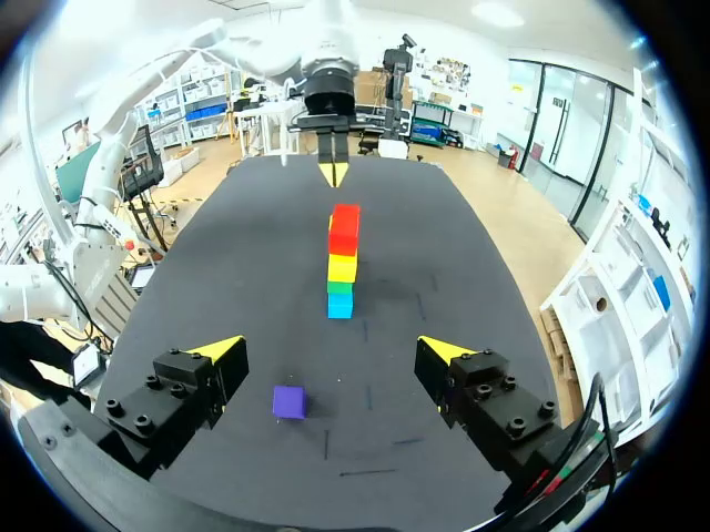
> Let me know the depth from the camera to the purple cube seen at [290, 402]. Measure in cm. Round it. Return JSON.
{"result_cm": 19}
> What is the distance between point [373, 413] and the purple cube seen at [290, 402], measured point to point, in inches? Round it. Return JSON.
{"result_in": 4}
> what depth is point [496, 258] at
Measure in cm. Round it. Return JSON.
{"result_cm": 39}
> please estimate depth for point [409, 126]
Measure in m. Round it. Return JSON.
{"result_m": 3.20}
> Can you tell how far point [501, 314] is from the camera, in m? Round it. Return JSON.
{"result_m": 0.30}
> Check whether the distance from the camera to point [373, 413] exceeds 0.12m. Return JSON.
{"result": true}
